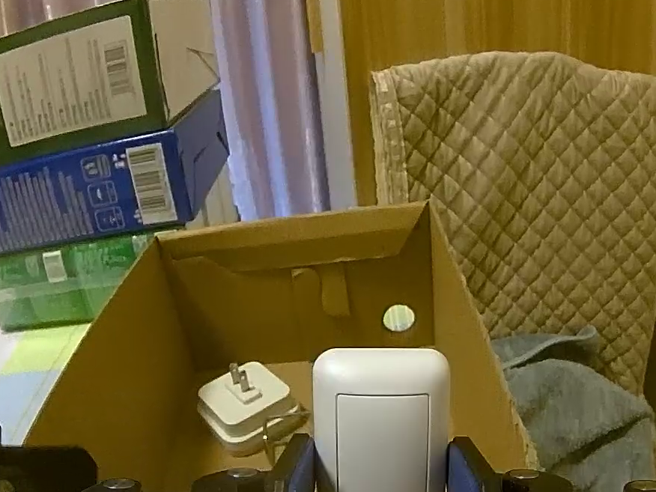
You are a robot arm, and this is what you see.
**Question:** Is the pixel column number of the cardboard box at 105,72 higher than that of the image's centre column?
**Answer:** no

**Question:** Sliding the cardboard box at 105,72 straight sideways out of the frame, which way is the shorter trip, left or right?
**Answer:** left

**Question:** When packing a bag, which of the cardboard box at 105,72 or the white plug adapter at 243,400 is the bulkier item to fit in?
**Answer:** the cardboard box

